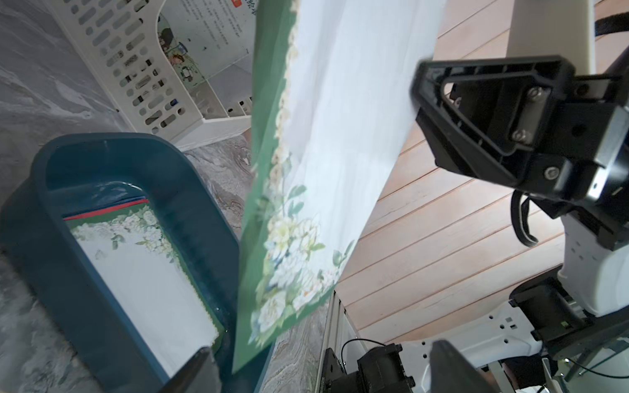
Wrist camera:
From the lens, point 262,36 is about 73 mm away.
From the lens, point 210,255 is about 349 mm away.
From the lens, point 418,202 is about 714 mm away.
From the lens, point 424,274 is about 745 mm away.
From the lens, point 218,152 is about 543 mm away.
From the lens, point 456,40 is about 632 mm away.
